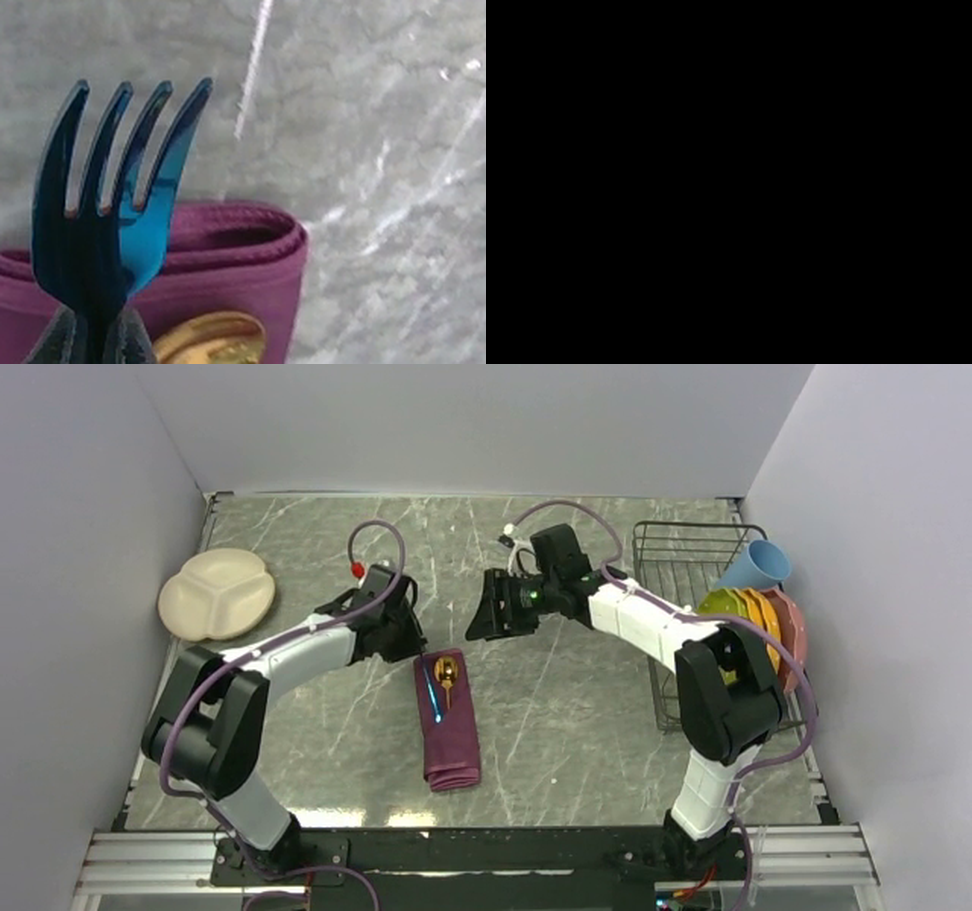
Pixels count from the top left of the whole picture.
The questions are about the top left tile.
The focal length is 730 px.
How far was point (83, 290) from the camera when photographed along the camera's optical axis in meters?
0.126

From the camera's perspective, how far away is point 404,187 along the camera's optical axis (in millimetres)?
244

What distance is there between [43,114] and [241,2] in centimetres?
6.0

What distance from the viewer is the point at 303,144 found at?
0.218m

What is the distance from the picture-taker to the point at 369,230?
241mm

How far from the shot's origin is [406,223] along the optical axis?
0.248 meters

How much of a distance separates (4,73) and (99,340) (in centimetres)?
7.8

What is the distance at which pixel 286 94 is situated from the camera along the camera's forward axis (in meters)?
0.211

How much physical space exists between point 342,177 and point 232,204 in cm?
4.1

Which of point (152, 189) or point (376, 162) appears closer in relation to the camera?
point (152, 189)

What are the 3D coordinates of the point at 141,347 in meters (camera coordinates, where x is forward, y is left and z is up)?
(0.113, 0.016, -0.026)

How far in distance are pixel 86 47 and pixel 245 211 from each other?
6.4 centimetres

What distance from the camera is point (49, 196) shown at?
0.114 metres

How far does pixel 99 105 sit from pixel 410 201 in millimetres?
112

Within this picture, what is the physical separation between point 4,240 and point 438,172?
14.2cm

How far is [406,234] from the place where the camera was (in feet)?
0.818

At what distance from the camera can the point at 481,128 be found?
0.253m

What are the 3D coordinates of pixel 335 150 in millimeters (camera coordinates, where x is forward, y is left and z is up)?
(225, -27, 9)

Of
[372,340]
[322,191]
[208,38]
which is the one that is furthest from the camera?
[372,340]

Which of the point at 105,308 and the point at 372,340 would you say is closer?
the point at 105,308

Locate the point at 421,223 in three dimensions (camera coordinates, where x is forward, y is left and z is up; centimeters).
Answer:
(25.1, -5.8, -1.4)

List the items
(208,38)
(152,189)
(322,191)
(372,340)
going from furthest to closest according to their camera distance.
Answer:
(372,340), (322,191), (208,38), (152,189)

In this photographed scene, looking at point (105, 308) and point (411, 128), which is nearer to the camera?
point (105, 308)
